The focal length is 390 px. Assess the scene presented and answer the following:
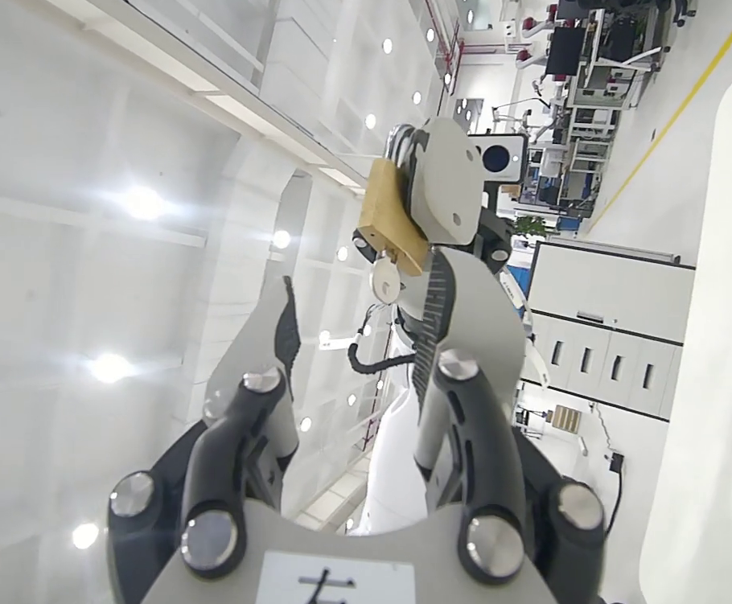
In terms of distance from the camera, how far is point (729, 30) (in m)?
2.247

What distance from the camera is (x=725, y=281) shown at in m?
0.393

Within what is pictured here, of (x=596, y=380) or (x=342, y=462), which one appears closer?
(x=596, y=380)

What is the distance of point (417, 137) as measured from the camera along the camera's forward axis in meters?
0.163

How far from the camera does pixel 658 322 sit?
1.985m

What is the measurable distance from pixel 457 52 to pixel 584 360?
611.7 centimetres

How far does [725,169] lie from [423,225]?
47.1 centimetres

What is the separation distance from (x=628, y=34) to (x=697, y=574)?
5357 mm

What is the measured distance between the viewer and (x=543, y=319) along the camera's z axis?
2.193 metres

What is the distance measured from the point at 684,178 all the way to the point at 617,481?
2195mm

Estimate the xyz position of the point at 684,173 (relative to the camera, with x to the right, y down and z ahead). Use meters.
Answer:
(2.353, -0.946, 2.839)

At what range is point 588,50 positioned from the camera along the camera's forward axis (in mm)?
4180

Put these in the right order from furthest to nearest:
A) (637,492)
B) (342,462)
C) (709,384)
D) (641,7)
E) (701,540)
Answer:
(342,462), (641,7), (637,492), (709,384), (701,540)

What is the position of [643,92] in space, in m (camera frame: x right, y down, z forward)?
(3.318, -2.491, 4.494)

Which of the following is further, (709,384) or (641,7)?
(641,7)

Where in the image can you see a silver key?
(385, 281)

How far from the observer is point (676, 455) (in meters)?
0.434

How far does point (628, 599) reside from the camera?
6.582ft
